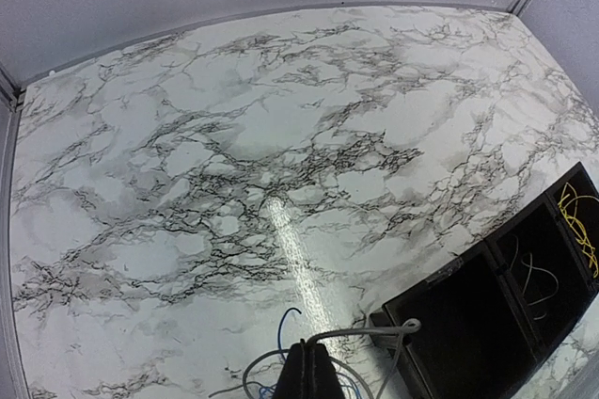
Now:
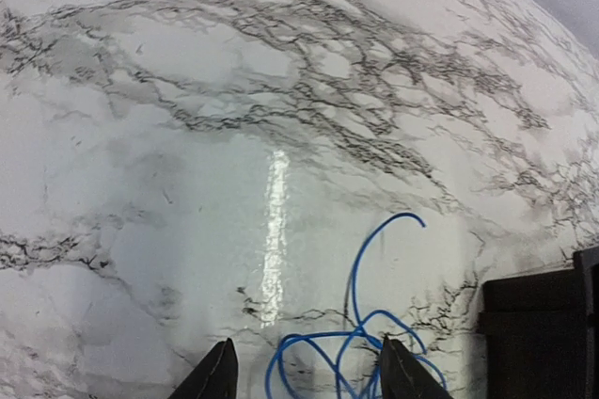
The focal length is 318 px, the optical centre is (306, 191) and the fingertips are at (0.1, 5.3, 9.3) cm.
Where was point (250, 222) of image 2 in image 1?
[218, 337]
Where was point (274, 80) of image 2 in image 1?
[199, 255]
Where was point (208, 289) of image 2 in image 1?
[212, 373]
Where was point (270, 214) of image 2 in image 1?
[225, 329]
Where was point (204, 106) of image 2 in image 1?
[172, 288]
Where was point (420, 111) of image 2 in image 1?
[292, 224]
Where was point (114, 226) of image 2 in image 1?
[160, 362]
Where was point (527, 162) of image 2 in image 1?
[397, 204]
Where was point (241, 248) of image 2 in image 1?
[218, 351]
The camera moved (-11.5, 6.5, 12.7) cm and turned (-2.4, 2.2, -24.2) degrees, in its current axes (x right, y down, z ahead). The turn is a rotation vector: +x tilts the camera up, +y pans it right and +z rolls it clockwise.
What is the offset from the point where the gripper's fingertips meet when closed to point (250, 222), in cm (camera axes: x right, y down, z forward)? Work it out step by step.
In image 1: (218, 337)
Lens distortion: too large to triangulate
Depth ≈ 14.9 cm
Right of the camera = (x − centre x) × depth / focal length = (250 − 306) × 14.9 / 318 = -2.6 cm
Down from the camera = (y − centre y) × depth / focal length = (222 − 191) × 14.9 / 318 = 1.5 cm
Offset = (right, down, depth) − fingertips = (-2.6, 1.5, 14.9) − (0.1, 5.3, 9.3) = (-2.7, -3.8, 5.6) cm
Between the fingers? no
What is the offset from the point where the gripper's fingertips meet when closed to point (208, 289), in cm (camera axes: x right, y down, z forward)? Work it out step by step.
In image 1: (212, 373)
Lens distortion: too large to triangulate
Depth ≈ 13.4 cm
Right of the camera ≈ -4.4 cm
Down from the camera ≈ 4.4 cm
Offset = (right, down, depth) − fingertips = (-4.4, 4.4, 13.4) − (0.1, 5.3, 9.3) = (-4.5, -0.9, 4.1) cm
Between the fingers? no
